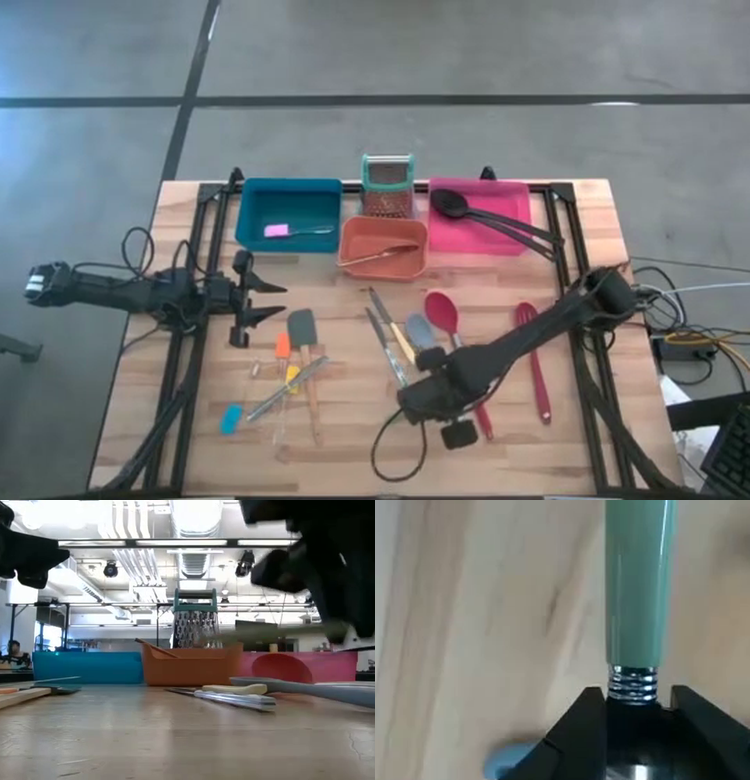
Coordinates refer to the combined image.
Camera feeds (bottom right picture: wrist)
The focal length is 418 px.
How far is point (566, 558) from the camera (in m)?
0.148
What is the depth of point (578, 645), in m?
0.155
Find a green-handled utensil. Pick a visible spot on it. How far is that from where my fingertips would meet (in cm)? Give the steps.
Where the fingertips would meet: at (645, 710), depth ≈ 10.9 cm
Green-handled utensil: at (640, 552), depth ≈ 8.1 cm
Forward = object depth - fingertip depth = 8.1 - 10.9 = -2.8 cm
Right of the fingertips ≈ -0.4 cm
Down from the fingertips ≈ -3.5 cm
Distance = sqrt(forward^2 + right^2 + down^2) = sqrt((-2.8)^2 + (-0.4)^2 + (-3.5)^2) = 4.5 cm
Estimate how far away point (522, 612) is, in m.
0.154
